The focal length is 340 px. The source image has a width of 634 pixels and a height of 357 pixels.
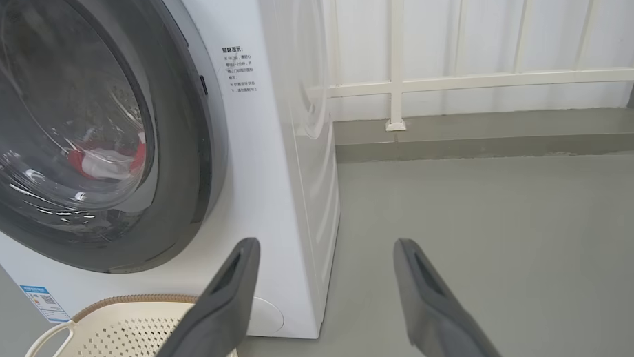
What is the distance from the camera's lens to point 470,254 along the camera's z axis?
735mm

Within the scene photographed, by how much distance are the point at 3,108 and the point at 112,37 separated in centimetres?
28.4

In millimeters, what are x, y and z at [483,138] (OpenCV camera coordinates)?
(546, -128, 1127)

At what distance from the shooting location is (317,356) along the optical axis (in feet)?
1.812

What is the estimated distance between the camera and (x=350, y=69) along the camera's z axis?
4.188 feet

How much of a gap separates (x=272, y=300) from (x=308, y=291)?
0.213 ft

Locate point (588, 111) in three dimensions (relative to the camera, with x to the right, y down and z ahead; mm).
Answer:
(956, -235, 1203)

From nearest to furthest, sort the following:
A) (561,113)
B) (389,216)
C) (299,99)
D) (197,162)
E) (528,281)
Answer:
(197,162), (299,99), (528,281), (389,216), (561,113)

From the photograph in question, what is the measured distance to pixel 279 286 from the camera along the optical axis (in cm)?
50.3

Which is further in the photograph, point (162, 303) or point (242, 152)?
point (162, 303)

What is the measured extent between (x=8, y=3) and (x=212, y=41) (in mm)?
271

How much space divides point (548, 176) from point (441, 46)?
0.552 m

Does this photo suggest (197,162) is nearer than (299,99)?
Yes

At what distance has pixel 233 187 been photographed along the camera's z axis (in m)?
0.432

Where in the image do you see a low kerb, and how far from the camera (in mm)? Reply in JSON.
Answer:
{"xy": [529, 142], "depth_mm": 1098}

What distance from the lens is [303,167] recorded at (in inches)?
18.90

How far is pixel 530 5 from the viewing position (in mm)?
1107

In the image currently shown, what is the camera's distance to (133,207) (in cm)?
44.2
